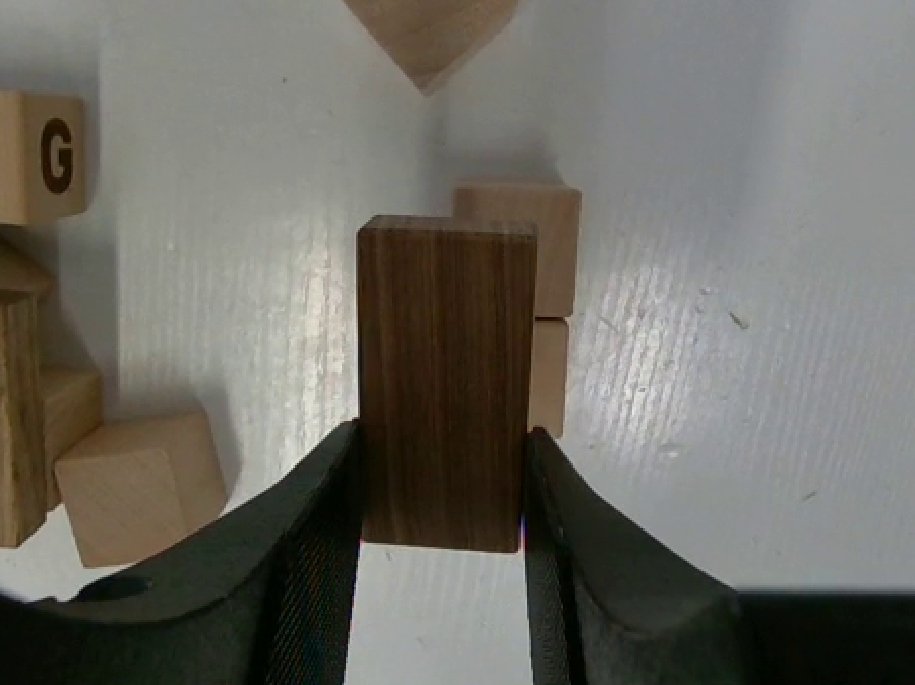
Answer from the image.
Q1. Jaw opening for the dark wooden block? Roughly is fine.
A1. ~0.03 m

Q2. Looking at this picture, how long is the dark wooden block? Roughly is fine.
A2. ~0.06 m

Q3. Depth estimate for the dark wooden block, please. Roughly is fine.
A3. ~0.14 m

